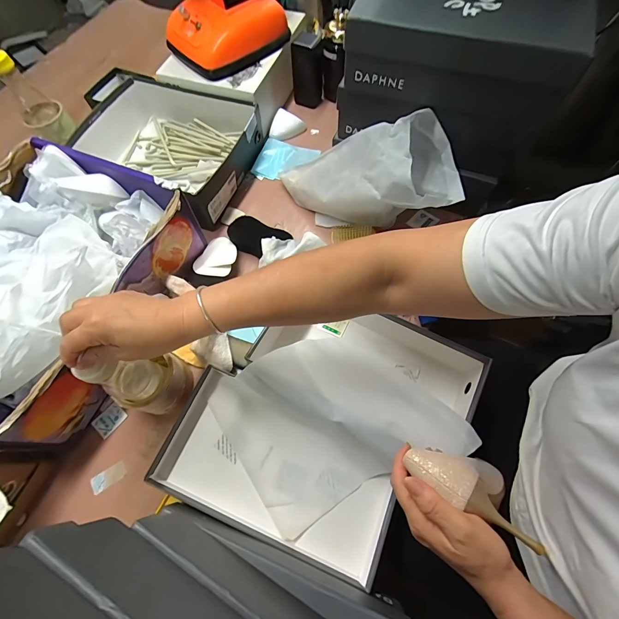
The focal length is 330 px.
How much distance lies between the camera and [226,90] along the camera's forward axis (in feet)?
2.12

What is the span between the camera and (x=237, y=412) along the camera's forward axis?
476 mm

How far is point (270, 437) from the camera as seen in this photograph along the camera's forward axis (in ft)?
1.54

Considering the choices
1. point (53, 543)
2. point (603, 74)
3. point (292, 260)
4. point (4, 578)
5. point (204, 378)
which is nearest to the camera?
point (4, 578)

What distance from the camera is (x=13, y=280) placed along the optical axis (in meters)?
0.41

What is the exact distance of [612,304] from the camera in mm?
203

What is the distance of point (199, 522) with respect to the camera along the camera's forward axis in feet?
1.24

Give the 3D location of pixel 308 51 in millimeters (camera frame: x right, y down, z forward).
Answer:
(-2, -520, 662)

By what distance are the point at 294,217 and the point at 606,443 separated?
1.824ft

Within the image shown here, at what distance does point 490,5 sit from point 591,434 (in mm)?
522

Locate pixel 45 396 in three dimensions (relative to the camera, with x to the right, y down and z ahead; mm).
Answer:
(-327, 109, 408)

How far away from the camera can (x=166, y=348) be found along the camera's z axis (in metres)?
0.33

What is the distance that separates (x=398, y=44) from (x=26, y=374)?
2.035 feet

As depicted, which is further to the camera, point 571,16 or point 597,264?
point 571,16

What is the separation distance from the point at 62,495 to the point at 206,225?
0.48 meters

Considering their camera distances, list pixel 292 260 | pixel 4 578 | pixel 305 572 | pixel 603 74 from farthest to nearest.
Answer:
1. pixel 603 74
2. pixel 305 572
3. pixel 292 260
4. pixel 4 578

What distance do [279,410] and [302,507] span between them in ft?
0.42

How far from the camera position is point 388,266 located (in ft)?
0.98

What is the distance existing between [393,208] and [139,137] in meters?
0.61

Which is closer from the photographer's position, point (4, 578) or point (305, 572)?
point (4, 578)

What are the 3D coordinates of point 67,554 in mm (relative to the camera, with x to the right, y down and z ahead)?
(-156, 158, 211)

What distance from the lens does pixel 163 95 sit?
0.70 m

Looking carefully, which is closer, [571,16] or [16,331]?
[16,331]
